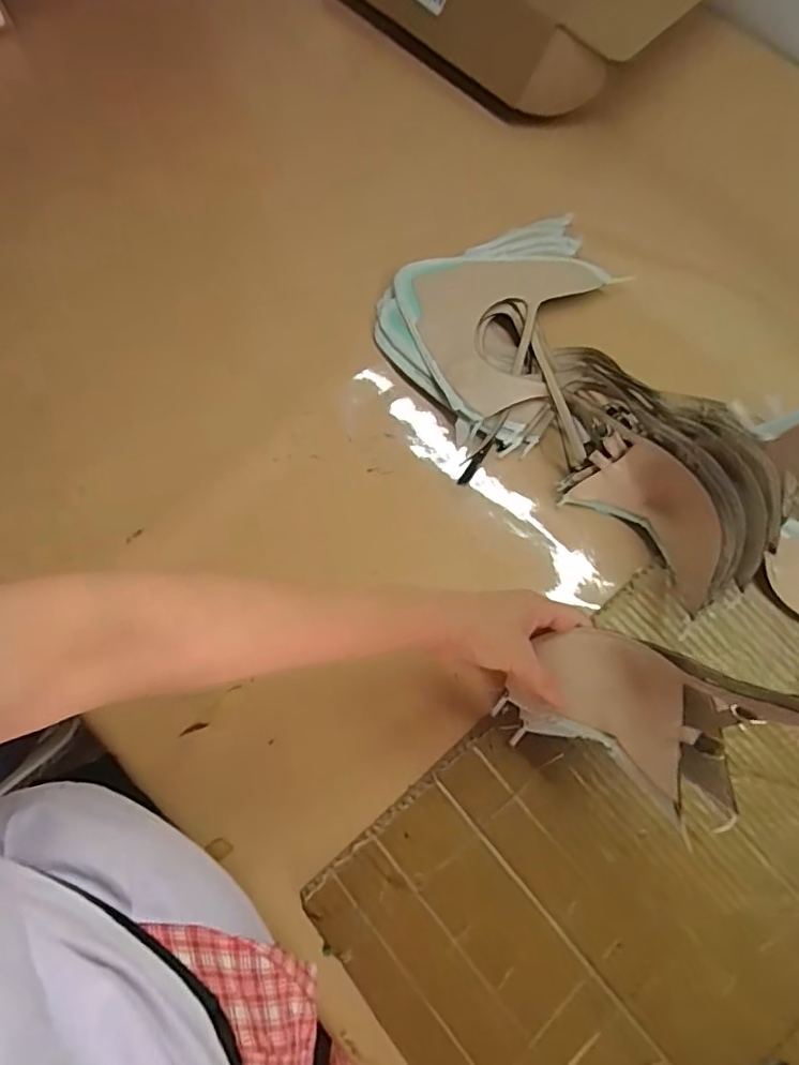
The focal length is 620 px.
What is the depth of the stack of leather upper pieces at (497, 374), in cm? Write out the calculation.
Edge pixels: (568, 216), (570, 466)
Real span ≈ 24.2 cm
Span in pixels = √((570 - 568)² + (466 - 216)²) = 250 px
Depth = focal length · real span / span in pixels = 620 · 24.2 / 250 = 60.0 cm
